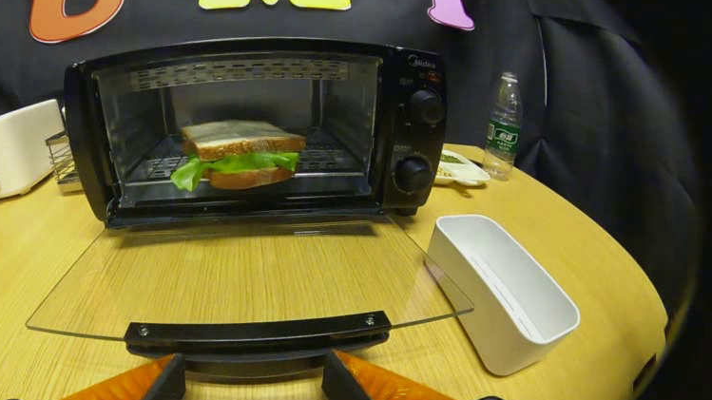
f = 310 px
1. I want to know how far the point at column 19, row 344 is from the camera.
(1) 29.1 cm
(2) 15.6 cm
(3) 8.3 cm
3
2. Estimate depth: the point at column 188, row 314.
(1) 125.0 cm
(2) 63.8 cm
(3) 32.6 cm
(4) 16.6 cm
4
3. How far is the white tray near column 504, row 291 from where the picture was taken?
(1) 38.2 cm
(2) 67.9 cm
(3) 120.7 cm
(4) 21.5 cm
4
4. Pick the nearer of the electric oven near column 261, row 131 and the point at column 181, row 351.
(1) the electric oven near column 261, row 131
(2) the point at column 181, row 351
2
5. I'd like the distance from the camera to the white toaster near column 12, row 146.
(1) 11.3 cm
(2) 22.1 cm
2
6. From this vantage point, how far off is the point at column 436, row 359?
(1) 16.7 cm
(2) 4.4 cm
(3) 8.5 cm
1
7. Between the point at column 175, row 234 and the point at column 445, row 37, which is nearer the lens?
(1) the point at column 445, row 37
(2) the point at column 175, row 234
2
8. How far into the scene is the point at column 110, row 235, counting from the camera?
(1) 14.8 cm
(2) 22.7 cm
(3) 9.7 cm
2
